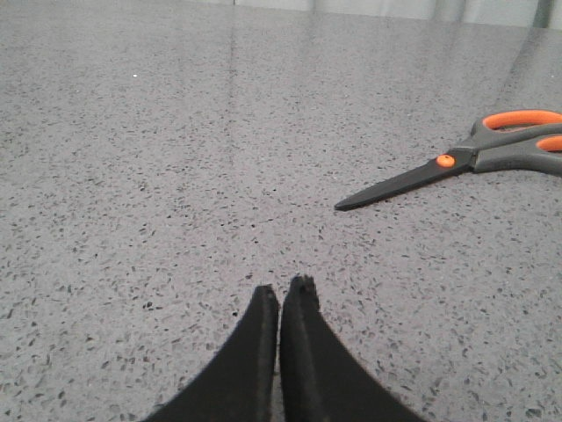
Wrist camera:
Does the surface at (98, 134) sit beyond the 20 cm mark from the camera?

Yes

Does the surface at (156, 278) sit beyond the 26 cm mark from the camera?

No

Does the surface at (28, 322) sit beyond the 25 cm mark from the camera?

No

